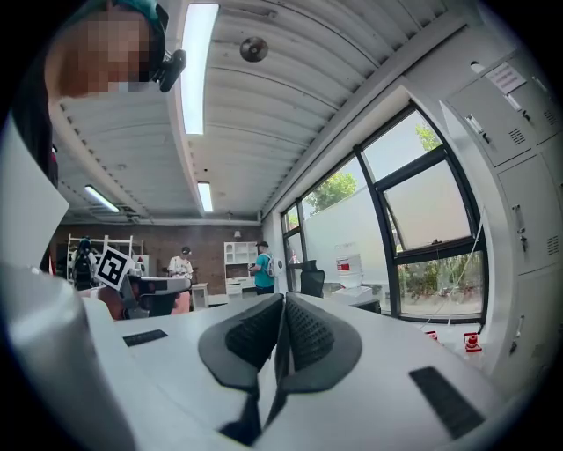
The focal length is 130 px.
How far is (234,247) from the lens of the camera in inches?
169.72

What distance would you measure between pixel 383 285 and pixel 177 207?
5.321 metres

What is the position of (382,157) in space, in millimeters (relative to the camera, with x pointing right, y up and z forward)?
(1328, 930, 1409)

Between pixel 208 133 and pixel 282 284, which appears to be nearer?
pixel 208 133

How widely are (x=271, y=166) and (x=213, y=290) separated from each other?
4.059 meters

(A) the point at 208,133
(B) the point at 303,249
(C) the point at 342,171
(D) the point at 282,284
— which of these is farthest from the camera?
(D) the point at 282,284

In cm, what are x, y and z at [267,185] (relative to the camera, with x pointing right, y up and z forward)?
(-36.9, 103.6, 322.2)

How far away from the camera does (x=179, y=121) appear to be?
1.130 m

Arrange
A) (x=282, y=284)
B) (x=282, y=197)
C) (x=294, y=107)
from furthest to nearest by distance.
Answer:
(x=282, y=284), (x=282, y=197), (x=294, y=107)

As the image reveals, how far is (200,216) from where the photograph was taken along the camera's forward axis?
4.196 meters

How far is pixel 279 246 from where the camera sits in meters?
3.980

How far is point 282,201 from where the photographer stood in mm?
3465

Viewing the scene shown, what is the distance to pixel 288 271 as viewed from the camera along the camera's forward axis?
389.0cm

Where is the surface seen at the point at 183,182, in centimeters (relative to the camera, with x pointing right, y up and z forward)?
(-229.0, 101.9, 257.0)

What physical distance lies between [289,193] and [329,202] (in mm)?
1029

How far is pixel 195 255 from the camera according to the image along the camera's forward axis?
3870 millimetres

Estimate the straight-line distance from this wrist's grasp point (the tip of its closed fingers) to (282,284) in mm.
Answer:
4018

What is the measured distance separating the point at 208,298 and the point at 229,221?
2.610 metres

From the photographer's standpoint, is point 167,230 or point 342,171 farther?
point 167,230

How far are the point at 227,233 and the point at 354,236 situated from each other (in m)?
3.957

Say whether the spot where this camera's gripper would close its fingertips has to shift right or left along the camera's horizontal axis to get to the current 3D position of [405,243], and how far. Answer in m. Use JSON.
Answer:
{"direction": "right", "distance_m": 1.486}

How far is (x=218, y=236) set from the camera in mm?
4305

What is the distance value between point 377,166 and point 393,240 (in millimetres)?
1012

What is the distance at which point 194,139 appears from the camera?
64.12 inches

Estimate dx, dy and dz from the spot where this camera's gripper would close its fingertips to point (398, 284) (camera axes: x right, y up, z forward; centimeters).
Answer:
(135.2, -60.8, 106.9)

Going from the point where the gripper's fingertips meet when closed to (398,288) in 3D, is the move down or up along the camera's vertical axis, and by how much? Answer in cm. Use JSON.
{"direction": "down", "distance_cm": 66.2}

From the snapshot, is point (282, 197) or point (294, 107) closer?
point (294, 107)
